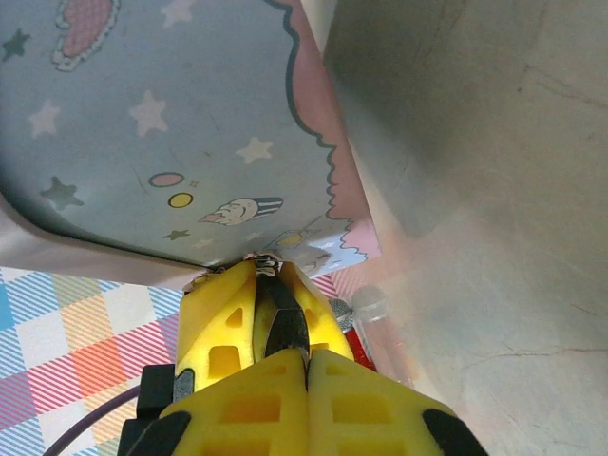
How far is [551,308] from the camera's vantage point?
0.10 meters

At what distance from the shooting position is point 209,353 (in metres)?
0.12

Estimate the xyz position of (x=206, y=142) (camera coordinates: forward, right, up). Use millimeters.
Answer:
(69, -17, 16)

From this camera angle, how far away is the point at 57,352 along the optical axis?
0.70 m

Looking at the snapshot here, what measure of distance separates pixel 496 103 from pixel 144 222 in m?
0.09

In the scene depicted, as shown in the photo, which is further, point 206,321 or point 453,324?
point 453,324

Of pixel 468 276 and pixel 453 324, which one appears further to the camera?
pixel 453 324

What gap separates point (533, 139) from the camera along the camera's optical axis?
8.2 centimetres

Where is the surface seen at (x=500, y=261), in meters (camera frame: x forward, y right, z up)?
(0.113, 0.061, -0.010)

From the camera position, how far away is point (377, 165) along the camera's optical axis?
192 mm

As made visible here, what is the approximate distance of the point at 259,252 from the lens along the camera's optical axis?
0.12 m

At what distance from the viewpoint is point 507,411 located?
5.79 inches

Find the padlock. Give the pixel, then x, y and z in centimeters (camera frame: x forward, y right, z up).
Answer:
[281, 323], at (10.3, -0.5, -2.6)

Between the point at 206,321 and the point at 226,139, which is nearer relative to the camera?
the point at 226,139

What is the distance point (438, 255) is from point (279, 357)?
9.8 centimetres

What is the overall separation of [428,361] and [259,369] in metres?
0.18

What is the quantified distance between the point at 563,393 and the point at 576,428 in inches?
0.45

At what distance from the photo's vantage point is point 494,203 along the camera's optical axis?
0.10 m
